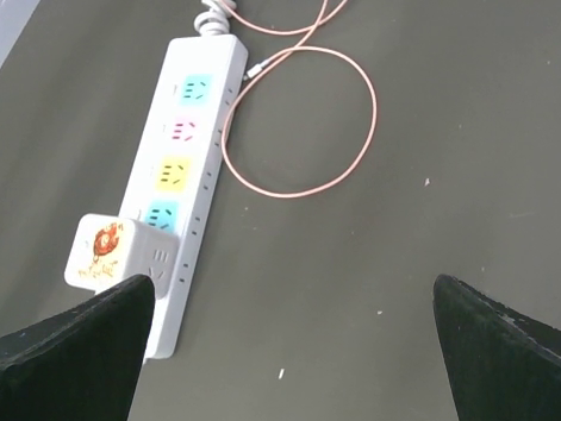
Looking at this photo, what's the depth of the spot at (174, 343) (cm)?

Approximately 40.0 centimeters.

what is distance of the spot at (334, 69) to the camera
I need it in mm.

Approximately 424 millimeters.

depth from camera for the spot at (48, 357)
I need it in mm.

Approximately 87 millimeters.

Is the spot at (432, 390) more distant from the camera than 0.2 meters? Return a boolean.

True

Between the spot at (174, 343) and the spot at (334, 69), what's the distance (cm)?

Approximately 28.0 centimeters.

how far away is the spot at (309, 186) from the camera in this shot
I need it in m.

Approximately 0.398 meters.

